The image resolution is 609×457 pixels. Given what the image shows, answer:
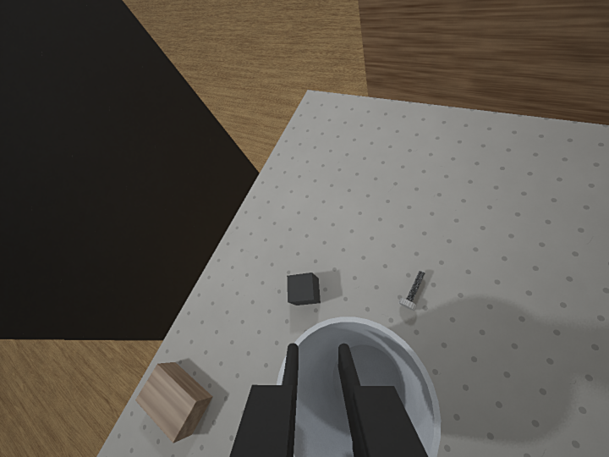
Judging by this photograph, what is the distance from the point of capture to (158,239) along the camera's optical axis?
59.8cm

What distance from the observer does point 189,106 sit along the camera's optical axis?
0.560 m

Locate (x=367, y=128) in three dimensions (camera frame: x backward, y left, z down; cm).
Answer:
(-32.9, -7.7, -12.3)

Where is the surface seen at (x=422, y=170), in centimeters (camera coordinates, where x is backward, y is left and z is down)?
(-28.6, -12.6, -6.2)

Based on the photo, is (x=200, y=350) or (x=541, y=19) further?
(x=541, y=19)

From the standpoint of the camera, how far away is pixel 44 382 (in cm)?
124.9

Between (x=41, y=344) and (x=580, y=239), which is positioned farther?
(x=41, y=344)

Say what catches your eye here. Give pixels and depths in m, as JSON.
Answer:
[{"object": "block", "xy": [303, 289], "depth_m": 0.250}, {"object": "bolt", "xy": [413, 292], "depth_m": 0.236}, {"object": "cup", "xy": [372, 369], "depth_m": 0.227}]

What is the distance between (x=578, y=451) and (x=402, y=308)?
0.448ft

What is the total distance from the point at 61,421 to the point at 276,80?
1.947 metres

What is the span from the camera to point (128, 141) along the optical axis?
18.92 inches

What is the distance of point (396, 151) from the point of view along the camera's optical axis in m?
0.305

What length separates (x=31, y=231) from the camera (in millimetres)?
406

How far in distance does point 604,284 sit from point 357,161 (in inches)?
9.26

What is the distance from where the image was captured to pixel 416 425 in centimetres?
16.0

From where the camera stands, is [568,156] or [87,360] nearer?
[568,156]

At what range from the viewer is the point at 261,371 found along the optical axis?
0.257m

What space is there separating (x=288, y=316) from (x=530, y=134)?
0.990ft
